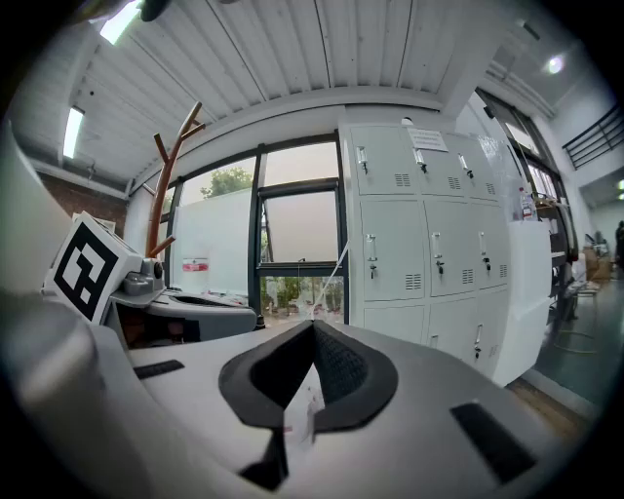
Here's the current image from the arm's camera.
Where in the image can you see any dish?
No dish in view, so I can't say.
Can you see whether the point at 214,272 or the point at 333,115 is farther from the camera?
The point at 214,272
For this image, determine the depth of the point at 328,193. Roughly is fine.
~5 ft
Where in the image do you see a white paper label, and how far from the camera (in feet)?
427,140, 2 ft
